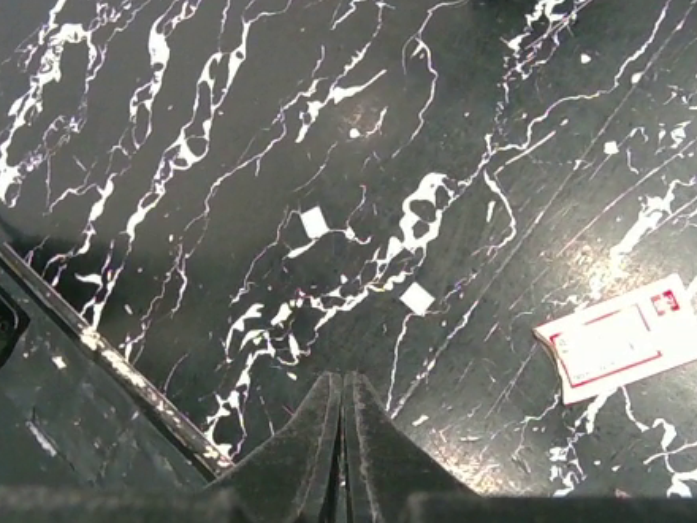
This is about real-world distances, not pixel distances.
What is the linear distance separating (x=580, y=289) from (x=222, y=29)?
0.271 metres

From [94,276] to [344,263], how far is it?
7.01 inches

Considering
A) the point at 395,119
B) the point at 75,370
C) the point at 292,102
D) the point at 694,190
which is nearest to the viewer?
the point at 694,190

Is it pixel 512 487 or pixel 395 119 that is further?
pixel 395 119

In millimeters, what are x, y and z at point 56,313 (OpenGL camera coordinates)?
(-199, -35, -420)

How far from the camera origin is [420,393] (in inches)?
12.70

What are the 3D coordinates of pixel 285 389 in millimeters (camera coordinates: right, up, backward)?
(-36, -73, -350)

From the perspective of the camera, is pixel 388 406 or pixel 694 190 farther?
pixel 388 406

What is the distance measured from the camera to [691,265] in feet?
0.943

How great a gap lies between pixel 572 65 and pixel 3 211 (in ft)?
1.280

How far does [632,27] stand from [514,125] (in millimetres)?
73

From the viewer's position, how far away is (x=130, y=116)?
1.379 feet

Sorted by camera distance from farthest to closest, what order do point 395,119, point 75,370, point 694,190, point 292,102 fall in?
point 75,370
point 292,102
point 395,119
point 694,190

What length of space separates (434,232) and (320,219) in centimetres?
6.7

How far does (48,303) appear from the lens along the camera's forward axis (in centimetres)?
42.4

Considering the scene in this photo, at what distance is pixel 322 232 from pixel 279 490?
282mm

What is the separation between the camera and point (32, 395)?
0.418 metres

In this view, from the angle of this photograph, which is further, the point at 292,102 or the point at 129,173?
the point at 129,173

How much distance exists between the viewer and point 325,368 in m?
0.344

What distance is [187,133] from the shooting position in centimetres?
40.2

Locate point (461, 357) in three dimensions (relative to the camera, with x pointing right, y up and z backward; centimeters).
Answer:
(5.8, -5.0, -31.8)

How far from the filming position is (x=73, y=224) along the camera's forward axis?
1.394 ft

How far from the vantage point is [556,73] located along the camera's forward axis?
0.324 meters
